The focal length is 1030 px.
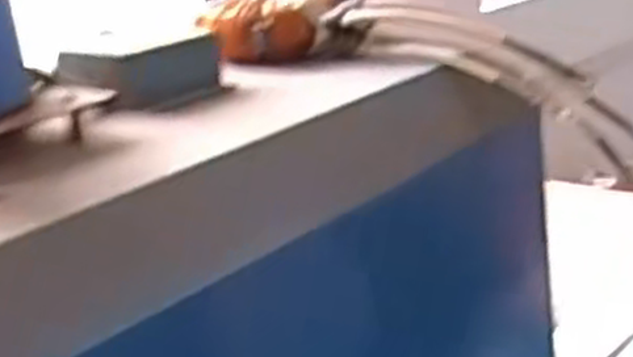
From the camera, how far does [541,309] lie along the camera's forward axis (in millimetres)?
879

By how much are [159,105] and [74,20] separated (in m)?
1.152

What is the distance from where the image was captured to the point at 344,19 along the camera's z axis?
84.3 cm

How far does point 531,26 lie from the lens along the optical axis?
2.617 metres

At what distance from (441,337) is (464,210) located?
0.107 m

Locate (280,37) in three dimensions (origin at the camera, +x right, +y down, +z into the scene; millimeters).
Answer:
(-30, -118, 860)

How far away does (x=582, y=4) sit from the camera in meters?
2.800

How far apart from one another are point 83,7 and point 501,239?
3.960ft

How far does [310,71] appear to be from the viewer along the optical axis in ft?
2.728

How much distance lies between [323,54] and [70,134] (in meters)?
0.250

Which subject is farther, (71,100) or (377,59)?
(377,59)

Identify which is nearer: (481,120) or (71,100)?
(71,100)

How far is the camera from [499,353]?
34.31 inches

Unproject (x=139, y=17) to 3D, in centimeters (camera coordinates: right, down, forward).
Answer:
(-32.6, -29.8, 193.2)

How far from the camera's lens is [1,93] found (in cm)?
68.2

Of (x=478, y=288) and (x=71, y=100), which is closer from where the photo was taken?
(x=71, y=100)

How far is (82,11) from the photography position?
1.855 m

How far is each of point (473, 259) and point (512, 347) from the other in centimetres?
9.6

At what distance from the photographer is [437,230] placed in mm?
824

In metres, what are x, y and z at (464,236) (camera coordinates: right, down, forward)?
(0.121, 0.048, 0.839)

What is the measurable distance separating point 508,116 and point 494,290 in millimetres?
149
